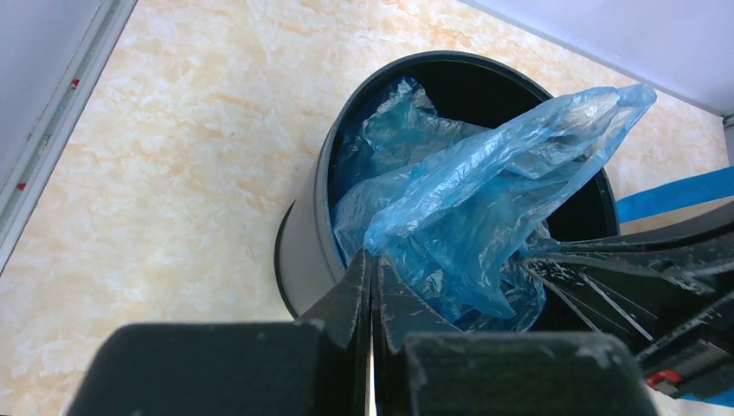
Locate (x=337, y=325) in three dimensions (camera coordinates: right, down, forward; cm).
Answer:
(-0.7, 2.4, 7.7)

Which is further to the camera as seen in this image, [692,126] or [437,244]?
[692,126]

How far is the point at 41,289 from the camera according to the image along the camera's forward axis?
14.37 inches

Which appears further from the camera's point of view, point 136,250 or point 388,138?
point 136,250

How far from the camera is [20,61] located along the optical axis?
0.394 meters

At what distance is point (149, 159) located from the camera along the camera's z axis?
428 millimetres

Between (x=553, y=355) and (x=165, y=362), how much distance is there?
33 millimetres

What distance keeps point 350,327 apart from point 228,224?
0.397 meters

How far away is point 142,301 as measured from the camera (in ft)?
1.276

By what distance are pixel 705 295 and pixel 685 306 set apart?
0.011 meters

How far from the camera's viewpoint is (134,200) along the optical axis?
16.22 inches

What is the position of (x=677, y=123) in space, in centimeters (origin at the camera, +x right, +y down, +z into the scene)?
(62.5, -17.4, 75.9)

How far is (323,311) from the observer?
0.283 ft

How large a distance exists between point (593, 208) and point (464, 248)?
0.158 m

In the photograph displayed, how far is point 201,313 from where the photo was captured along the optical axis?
1.322 ft

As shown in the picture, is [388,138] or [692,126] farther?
[692,126]

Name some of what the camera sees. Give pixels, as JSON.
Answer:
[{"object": "trash bag", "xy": [485, 191]}]

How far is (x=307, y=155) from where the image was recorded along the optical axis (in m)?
0.490
